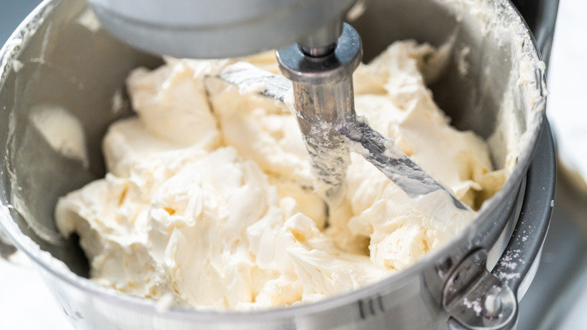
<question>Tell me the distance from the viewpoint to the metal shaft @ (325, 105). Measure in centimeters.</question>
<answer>The metal shaft @ (325, 105) sits about 36.1 cm away.</answer>
